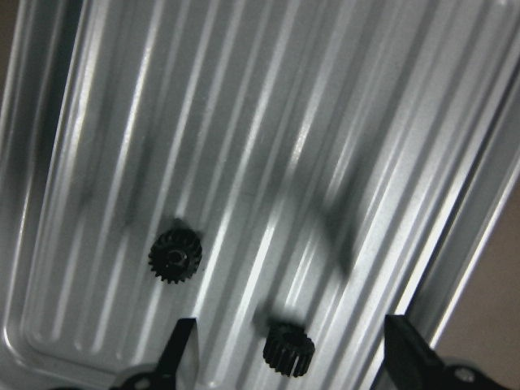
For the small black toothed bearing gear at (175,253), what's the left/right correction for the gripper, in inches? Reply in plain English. The lateral offset of the small black toothed bearing gear at (175,253) from the gripper fingertips is 1.9 inches to the left.
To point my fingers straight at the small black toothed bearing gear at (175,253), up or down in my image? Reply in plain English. Aiming the end effector at the small black toothed bearing gear at (175,253) requires, in the camera image, a move up.
